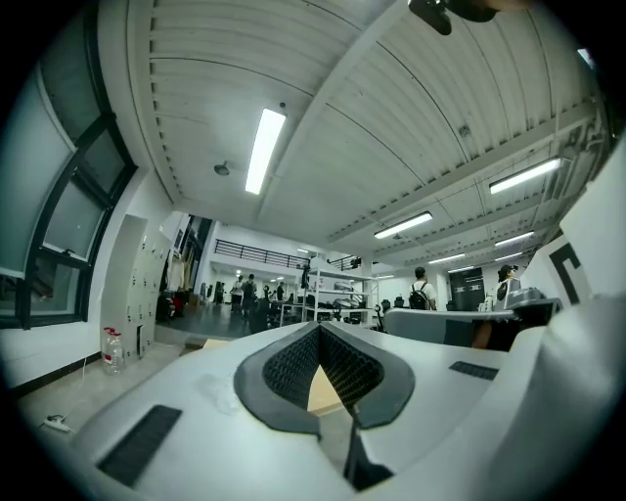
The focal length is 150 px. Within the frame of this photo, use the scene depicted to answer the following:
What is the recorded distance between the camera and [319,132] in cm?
131.5

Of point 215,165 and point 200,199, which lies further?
point 200,199

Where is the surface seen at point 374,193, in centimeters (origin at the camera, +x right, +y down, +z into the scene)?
(90.0, -88.2, 213.3)

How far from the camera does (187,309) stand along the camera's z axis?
136.14 inches

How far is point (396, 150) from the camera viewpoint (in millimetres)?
1385

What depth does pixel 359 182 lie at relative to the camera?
1.96 meters

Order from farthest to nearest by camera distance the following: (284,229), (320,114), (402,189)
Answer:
(284,229)
(402,189)
(320,114)

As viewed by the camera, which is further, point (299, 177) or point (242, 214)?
point (242, 214)

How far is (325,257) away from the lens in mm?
6026

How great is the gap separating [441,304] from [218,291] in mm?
9059

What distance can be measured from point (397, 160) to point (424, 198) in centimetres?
75.7

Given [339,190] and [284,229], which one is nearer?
[339,190]

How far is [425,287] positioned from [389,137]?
6.984 feet

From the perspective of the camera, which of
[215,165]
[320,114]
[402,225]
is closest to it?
[320,114]

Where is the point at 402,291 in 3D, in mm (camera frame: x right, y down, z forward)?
(3508, 1682, 5417)

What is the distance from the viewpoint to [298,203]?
8.348ft

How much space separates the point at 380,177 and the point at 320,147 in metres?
0.92

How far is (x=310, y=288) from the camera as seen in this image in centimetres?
337.7

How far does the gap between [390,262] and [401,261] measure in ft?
1.80

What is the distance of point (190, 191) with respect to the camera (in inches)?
85.20

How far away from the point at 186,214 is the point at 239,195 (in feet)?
6.56

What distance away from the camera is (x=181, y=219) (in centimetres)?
275.1

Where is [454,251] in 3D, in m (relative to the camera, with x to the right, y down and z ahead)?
(4.624, 0.070, 3.894)
